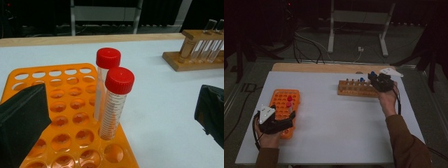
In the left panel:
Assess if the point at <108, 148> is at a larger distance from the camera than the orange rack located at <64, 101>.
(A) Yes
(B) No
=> B
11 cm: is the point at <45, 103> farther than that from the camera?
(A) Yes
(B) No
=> B
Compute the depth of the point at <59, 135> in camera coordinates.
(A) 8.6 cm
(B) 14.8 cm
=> B
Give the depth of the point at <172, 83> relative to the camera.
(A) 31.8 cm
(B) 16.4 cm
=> A
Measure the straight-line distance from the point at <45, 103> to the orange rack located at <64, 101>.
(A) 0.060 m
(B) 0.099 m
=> B
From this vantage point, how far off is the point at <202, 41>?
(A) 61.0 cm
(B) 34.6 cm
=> B
